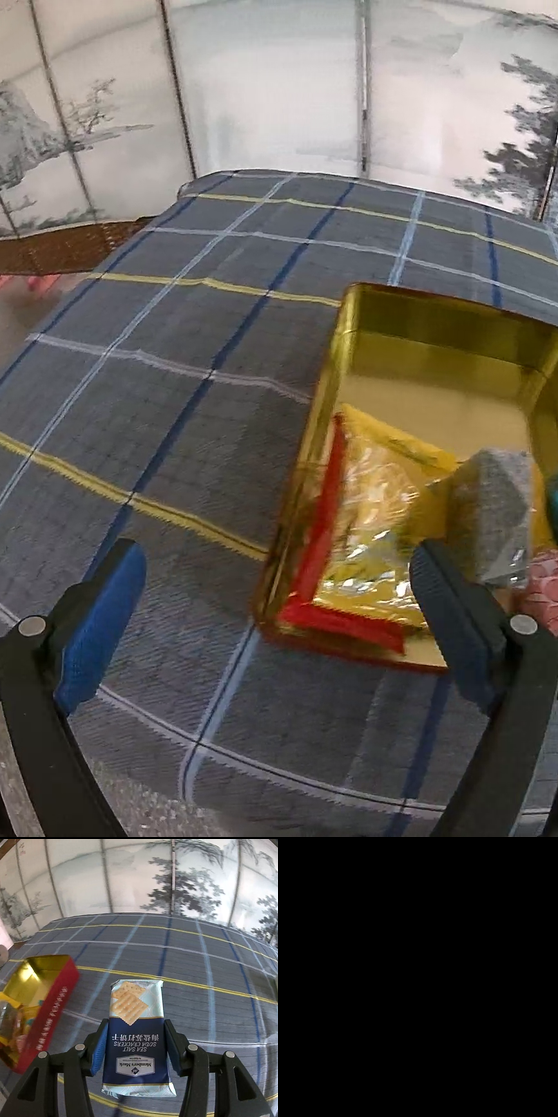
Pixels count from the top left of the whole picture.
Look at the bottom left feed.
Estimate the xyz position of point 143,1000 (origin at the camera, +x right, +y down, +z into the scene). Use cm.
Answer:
(0.4, 2.1, 12.5)

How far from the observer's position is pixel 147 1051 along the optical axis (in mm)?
90

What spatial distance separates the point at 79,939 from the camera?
370 mm

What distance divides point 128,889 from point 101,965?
827 millimetres

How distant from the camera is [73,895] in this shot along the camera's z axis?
857 millimetres

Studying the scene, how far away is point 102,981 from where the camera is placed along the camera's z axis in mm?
244

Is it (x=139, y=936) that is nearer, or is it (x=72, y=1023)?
(x=72, y=1023)

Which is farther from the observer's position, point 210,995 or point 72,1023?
point 210,995

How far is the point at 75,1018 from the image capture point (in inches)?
7.46

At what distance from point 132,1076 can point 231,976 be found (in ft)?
0.915

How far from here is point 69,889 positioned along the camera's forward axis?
0.812 meters

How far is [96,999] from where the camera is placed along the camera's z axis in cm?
21.5

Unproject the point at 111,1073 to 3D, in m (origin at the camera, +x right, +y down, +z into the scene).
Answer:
(-0.020, 0.070, 0.076)

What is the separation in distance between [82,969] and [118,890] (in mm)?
858

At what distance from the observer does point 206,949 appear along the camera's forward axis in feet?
1.012

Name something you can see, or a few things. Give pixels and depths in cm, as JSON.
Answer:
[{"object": "counter", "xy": [202, 989], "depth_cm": 22.1}, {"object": "soda cracker packet", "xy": [136, 1029], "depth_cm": 10.3}]

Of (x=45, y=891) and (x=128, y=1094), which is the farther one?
(x=45, y=891)

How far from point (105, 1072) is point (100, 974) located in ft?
0.663
